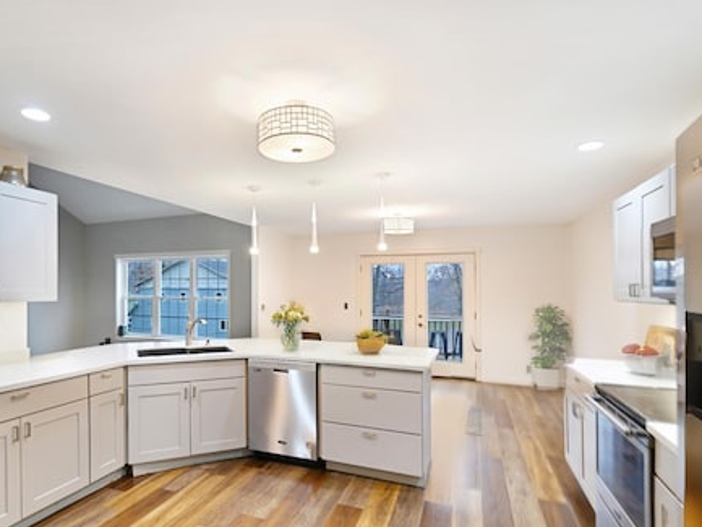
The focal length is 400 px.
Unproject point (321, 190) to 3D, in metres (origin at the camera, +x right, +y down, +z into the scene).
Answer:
(-0.31, -0.70, 3.90)

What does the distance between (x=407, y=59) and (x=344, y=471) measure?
112 inches

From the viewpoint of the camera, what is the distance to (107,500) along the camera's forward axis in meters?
2.48

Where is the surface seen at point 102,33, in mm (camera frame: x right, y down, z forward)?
(-928, -854, 1430)

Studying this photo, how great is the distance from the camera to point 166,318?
22.4ft

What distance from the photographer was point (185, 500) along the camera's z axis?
255 centimetres

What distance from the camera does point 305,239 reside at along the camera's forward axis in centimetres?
712

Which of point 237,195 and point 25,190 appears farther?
point 237,195

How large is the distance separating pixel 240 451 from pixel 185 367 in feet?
2.95

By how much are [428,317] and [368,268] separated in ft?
4.10

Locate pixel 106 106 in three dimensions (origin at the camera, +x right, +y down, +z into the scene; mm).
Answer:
(-1277, -813, 1984)

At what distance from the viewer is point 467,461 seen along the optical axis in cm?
343

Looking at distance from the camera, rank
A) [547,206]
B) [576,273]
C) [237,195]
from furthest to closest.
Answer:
[576,273] → [547,206] → [237,195]

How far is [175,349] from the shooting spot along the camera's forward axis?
3.33 meters

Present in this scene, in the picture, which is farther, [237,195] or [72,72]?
[237,195]

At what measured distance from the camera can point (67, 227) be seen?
677 cm

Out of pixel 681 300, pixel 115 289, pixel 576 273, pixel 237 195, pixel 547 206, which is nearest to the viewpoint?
pixel 681 300

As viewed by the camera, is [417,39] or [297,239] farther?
[297,239]

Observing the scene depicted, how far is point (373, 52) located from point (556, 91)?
38.3 inches

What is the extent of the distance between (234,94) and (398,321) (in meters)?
5.29

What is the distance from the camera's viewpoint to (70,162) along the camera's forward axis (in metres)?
2.77

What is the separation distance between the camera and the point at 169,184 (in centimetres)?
346

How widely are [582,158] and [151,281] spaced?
655 cm
